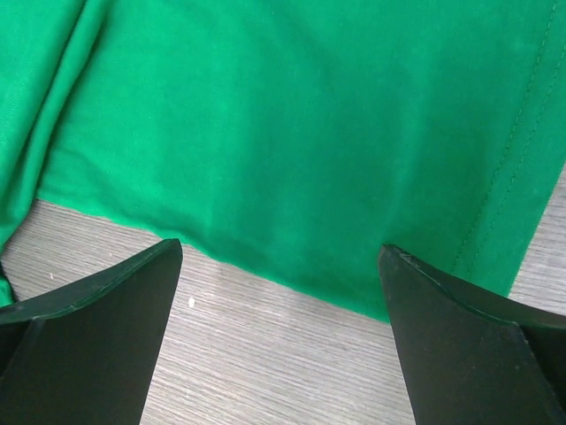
Input: From the fingertips, how far forward (along the gripper axis) is the green cloth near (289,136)?
Output: Roughly 4.6 cm
Input: what sideways move puts the gripper in line with the green cloth?
Output: 0.5 cm right
